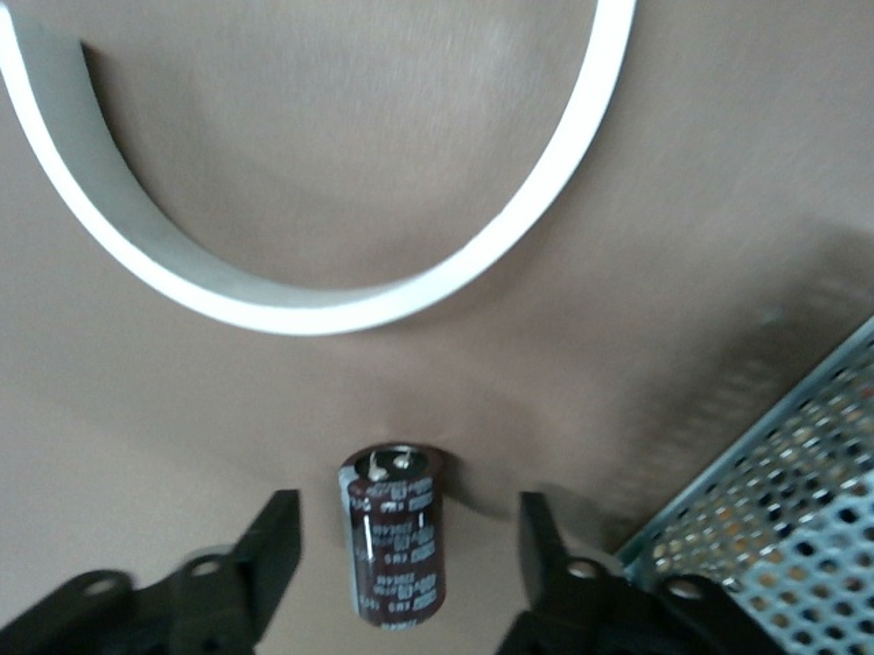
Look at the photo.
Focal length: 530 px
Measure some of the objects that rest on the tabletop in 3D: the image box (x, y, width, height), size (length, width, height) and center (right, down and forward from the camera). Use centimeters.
- brown cylindrical capacitor: [339, 443, 106, 187]; [4.7, 2.8, 2.7]; [-1.1, 6.0, 15.9] cm

